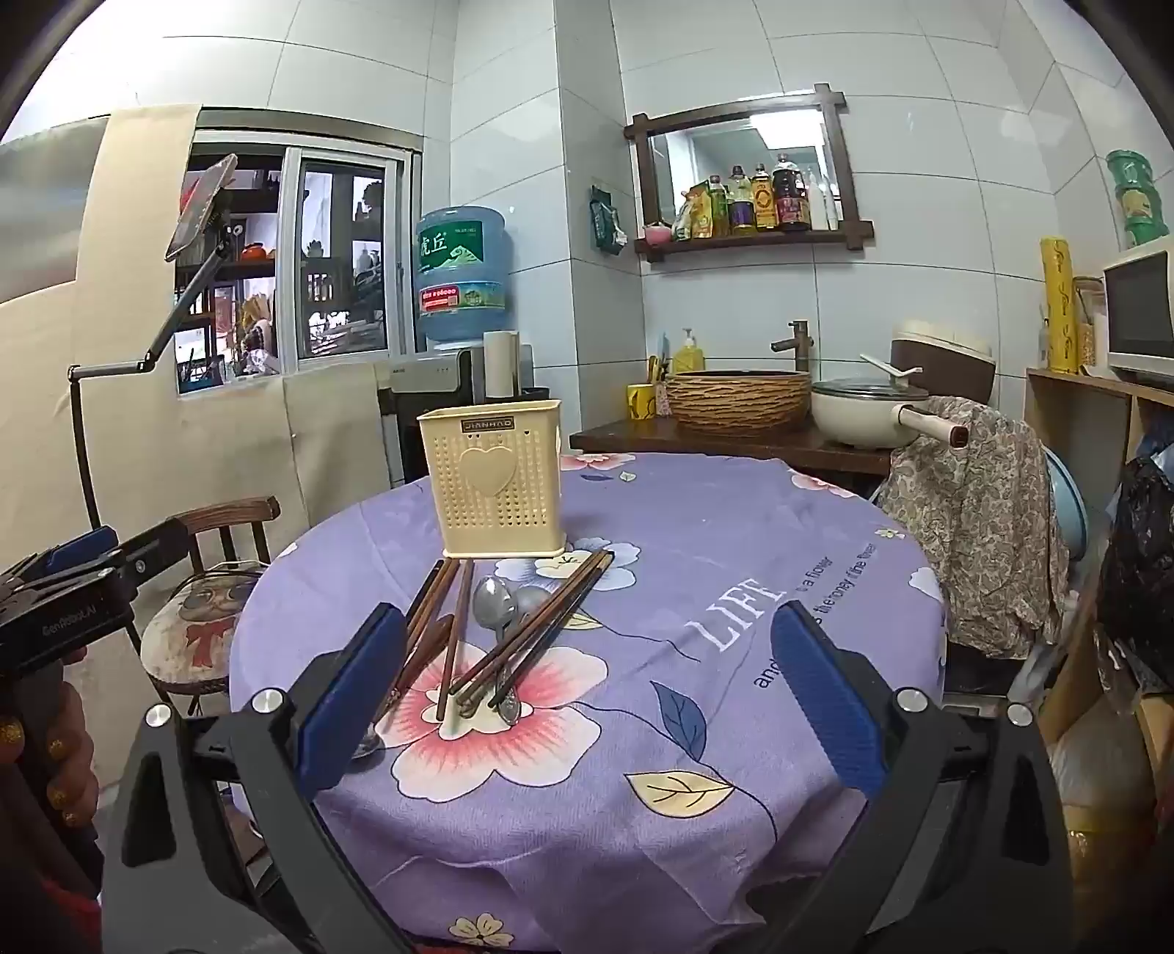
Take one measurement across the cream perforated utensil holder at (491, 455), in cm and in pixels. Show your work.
Actual size ~ 13.5 cm
Edge pixels: (431, 485), (559, 477)
Size in the image = sqrt((559 - 431)**2 + (485 - 477)**2) = 128 px
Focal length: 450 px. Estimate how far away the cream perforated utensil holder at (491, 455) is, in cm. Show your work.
Depth = focal length * actual size / size in the image = 450 * 13.5 / 128 = 47.5 cm
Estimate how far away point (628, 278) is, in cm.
138.9
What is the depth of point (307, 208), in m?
0.989
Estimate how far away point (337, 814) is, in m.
0.168
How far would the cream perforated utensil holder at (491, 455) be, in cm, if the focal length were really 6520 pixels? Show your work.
Depth = focal length * actual size / size in the image = 6520 * 13.5 / 128 = 687.7 cm
